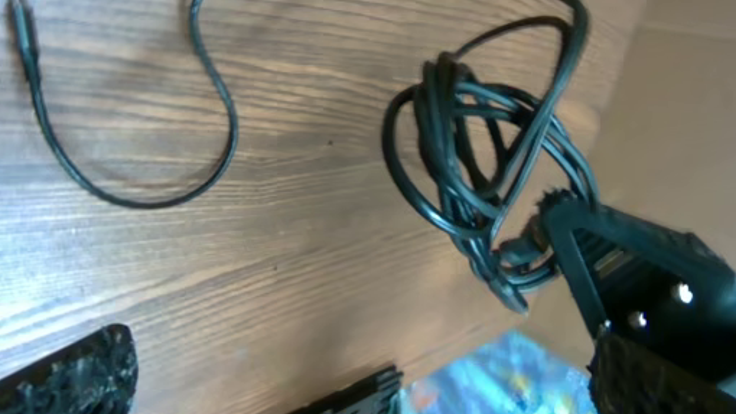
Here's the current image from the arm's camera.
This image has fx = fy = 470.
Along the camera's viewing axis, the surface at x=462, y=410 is 43.1 inches out.
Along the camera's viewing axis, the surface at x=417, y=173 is 19.5 inches out.
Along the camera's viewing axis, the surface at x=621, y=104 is 29.7 inches out.
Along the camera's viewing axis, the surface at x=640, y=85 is 28.9 inches out.
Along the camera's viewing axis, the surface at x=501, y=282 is 8.6 inches out.
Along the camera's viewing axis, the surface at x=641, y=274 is 8.1 inches out.
